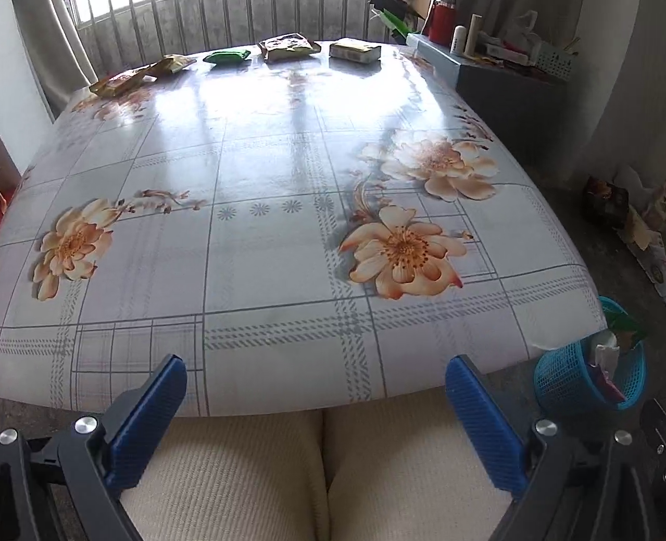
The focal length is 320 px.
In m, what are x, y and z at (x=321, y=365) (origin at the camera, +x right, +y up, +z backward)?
(-0.006, -0.052, -0.172)

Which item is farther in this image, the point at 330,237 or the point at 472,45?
the point at 472,45

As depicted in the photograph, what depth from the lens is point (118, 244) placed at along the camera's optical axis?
212 mm

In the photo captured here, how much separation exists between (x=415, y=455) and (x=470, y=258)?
0.140 metres

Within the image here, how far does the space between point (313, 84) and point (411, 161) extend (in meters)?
0.207

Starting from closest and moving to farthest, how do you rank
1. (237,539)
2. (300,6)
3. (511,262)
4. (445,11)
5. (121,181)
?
(237,539) → (511,262) → (121,181) → (445,11) → (300,6)

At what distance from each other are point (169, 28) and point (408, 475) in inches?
93.04

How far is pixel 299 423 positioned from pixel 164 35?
231.2 cm

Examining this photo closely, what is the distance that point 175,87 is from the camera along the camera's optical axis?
1.295 ft

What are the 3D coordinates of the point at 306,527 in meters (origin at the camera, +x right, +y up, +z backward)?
(-0.015, -0.177, -0.168)

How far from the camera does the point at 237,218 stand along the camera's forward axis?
0.230 metres

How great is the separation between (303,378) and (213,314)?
6.7 cm

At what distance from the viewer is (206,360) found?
0.553 feet

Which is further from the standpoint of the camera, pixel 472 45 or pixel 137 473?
pixel 472 45

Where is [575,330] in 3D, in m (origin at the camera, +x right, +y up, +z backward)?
(0.181, -0.044, -0.185)

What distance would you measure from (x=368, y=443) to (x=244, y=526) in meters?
0.094

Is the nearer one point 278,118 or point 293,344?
point 293,344

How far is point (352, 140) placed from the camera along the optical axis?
11.73 inches

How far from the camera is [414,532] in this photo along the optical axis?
0.449 ft

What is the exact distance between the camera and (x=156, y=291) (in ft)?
0.627

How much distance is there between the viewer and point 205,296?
192mm

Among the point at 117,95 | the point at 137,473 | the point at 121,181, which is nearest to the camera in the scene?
the point at 137,473

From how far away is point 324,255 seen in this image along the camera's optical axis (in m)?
0.214
